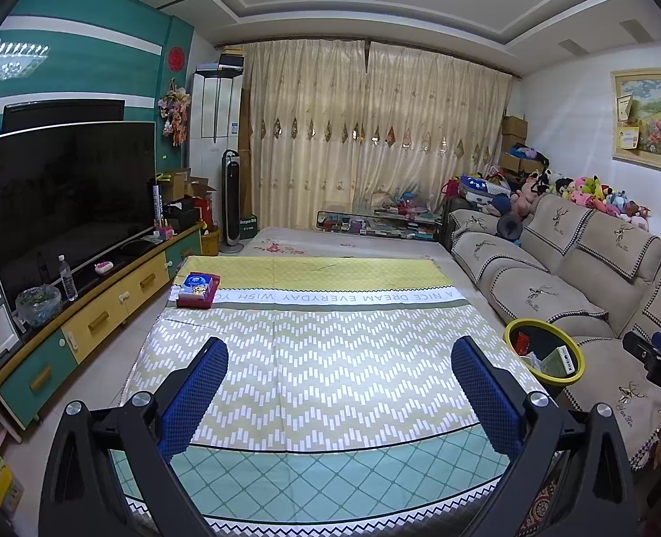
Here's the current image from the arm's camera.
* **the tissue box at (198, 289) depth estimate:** 0.49 m
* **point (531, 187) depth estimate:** 2.04 m
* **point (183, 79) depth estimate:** 2.02 m
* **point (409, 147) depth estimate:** 2.79 m
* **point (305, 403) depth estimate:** 0.32 m
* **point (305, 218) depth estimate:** 3.18 m
